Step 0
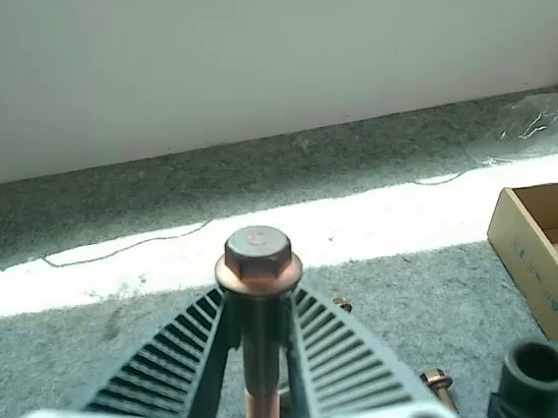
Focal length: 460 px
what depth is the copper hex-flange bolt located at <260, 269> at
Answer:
101 mm
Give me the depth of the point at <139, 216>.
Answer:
432 mm
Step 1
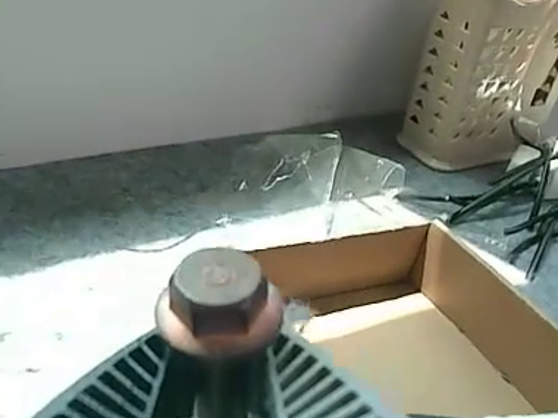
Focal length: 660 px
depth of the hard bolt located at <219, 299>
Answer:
100 mm
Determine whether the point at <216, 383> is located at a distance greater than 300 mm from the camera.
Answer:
No
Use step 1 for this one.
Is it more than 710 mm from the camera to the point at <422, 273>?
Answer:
No
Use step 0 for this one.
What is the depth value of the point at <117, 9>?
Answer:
408 mm
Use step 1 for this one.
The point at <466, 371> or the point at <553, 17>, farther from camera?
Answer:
The point at <553, 17>
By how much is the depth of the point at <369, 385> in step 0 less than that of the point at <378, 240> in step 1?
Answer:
346 mm
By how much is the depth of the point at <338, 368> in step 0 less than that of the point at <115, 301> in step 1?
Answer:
308 mm
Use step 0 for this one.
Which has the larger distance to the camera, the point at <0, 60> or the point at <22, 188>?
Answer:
The point at <22, 188>
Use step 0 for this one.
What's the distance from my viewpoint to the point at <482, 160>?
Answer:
464 mm
